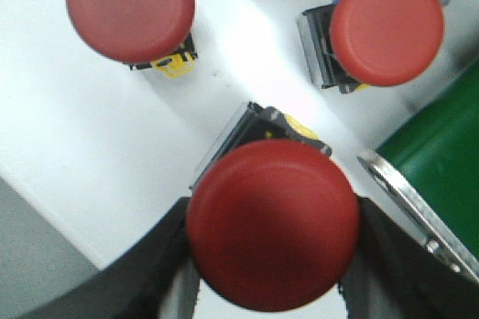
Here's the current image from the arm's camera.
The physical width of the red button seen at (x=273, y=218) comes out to 4.0 cm.
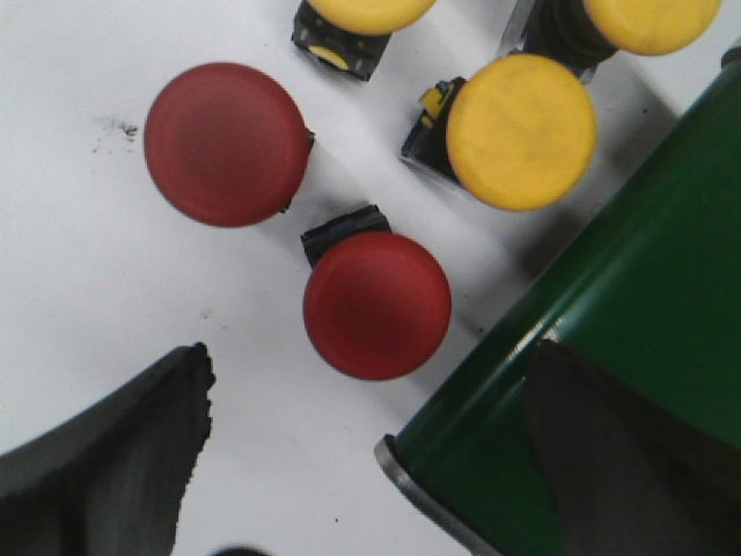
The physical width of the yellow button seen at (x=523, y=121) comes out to 3.8 cm.
